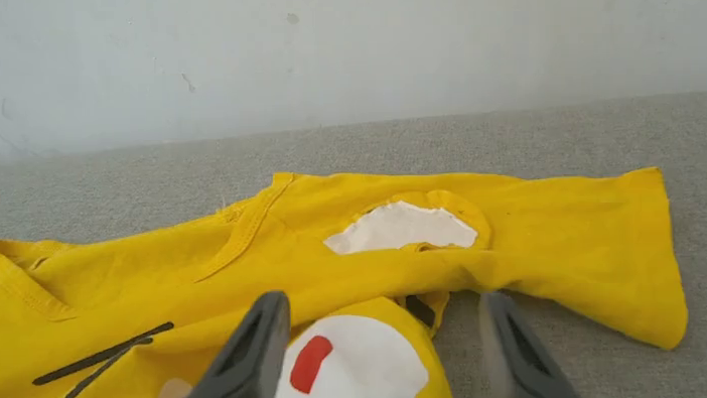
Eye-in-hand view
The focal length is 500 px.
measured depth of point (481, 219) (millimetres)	249
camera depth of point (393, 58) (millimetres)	464
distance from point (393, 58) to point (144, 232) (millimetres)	268
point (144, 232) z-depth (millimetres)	310
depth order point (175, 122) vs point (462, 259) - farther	point (175, 122)
